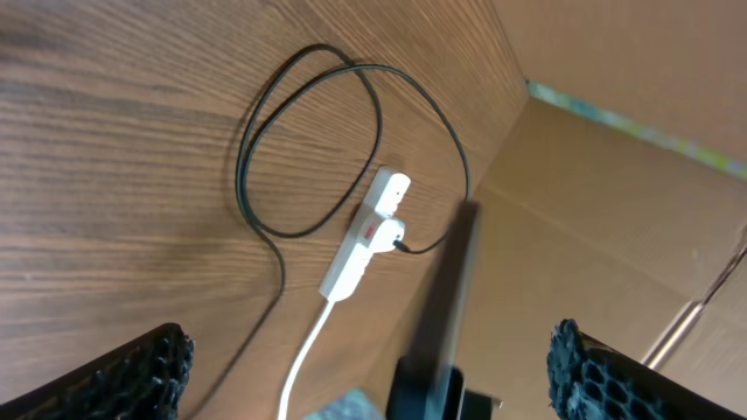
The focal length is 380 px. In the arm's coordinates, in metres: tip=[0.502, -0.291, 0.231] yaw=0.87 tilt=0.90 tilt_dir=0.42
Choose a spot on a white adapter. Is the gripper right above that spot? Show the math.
White adapter: at (377, 229)
Where the gripper would land: (47, 62)
Offset right in the picture ≈ 0.211 m
Offset up in the picture ≈ -0.275 m
Picture right, in the arm's axes = (cos(yaw), sin(yaw)) = (cos(0.87), sin(0.87)) = (0.645, 0.764)
Picture up, in the arm's axes = (-sin(yaw), cos(yaw)) = (-0.764, 0.645)
Move = offset right × picture right + offset up × picture up = 0.211 × (0.645, 0.764) + (-0.275) × (-0.764, 0.645) = (0.346, -0.016) m
Target = tip + move = (0.502, -0.291) + (0.346, -0.016) = (0.848, -0.307) m
Length of the move = √(0.346² + (-0.016)²) = 0.346 m
Lined up (within 0.02 m)? 0.346 ≥ 0.02, so no
